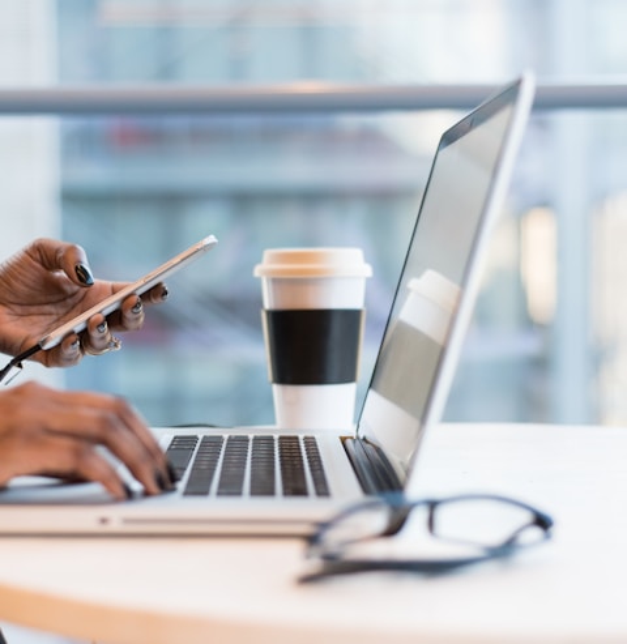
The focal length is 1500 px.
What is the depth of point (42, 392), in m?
0.871
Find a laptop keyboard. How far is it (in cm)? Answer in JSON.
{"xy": [248, 465], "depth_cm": 93.9}
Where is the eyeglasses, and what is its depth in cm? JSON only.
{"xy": [442, 525], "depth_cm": 84.6}
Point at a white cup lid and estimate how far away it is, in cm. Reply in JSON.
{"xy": [312, 263], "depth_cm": 121.7}
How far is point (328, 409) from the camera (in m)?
1.230
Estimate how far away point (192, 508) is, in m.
0.828
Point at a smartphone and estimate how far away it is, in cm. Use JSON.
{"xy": [128, 291], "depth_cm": 108.8}
